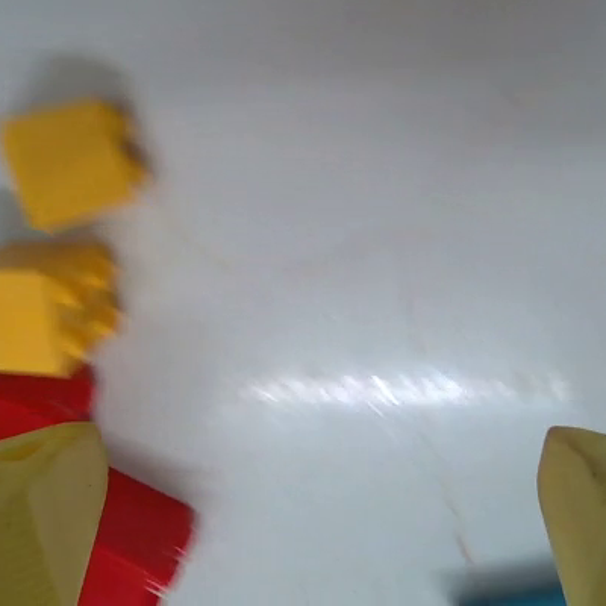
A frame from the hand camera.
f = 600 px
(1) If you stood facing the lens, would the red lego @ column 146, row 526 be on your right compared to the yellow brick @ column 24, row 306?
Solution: no
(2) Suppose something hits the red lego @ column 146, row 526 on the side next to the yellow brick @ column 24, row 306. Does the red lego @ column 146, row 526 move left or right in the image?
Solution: right
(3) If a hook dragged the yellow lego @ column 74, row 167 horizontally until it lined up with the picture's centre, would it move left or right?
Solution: right
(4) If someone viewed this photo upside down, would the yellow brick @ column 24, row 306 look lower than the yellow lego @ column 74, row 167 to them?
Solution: no
